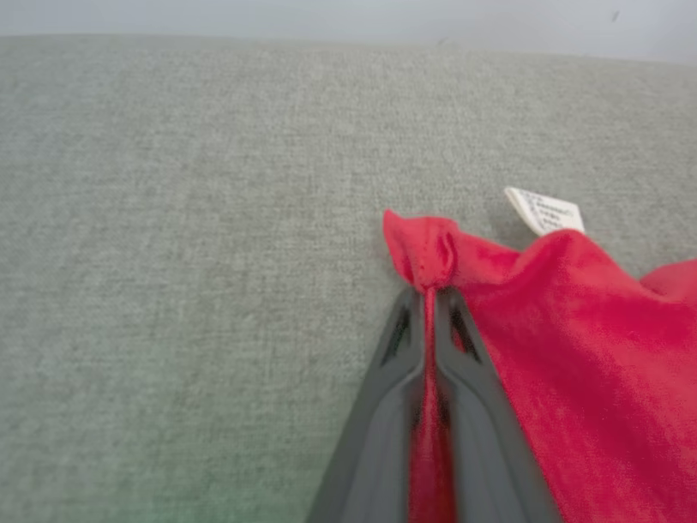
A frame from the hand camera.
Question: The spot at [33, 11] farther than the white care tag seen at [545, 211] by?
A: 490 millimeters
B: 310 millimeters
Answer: B

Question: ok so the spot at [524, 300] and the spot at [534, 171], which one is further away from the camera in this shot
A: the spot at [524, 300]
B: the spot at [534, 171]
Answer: B

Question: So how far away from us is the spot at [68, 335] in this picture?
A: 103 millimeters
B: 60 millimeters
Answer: A

